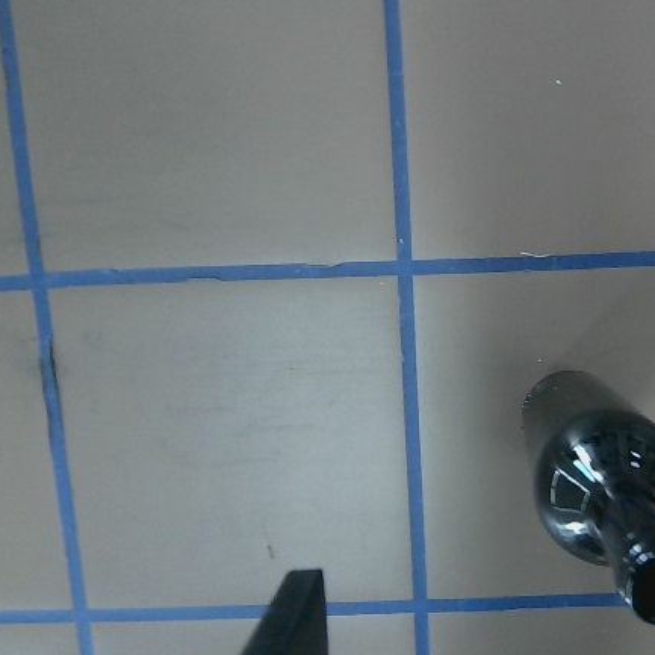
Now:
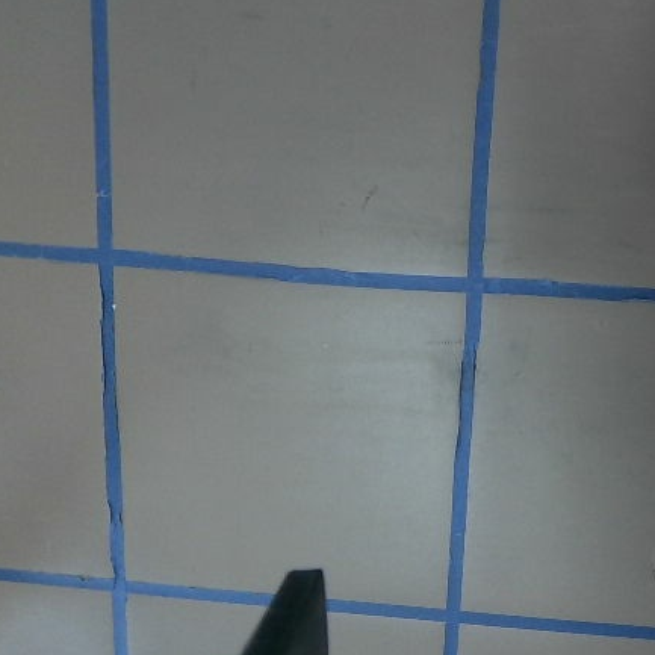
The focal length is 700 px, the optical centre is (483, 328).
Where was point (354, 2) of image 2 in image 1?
out of view
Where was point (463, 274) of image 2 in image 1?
[25, 272]
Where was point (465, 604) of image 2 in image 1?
[90, 601]
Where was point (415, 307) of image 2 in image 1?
out of view
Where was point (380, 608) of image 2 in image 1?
[8, 616]
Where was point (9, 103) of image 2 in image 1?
out of view
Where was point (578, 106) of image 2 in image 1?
[104, 99]
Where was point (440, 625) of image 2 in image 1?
[71, 625]
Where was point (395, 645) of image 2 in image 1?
[30, 652]
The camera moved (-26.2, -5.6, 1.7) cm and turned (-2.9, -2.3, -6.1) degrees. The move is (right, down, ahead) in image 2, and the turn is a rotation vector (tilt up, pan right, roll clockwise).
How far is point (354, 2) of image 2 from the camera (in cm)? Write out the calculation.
Match in image 1: out of view, so can't triangulate
Depth by eye ≈ 41.8 cm
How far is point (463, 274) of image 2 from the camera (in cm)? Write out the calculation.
Match in image 1: (25, 272)
Lens distortion: small
Without the rotation = (25, 272) rotated by (2.9, 2.3, 6.1) degrees = (71, 192)
Shift in x = 71 − 463 = -392 px
Pixels from centre = 71 − 483 = -412 px
Depth = (focal length × move right − pixels from centre × move ahead) / shift = (700 × (-26.2) − (-412) × 1.7) / (-392) = (-18340 − (-700.4)) / (-392) = -17639.6 / (-392) = 45.0 cm
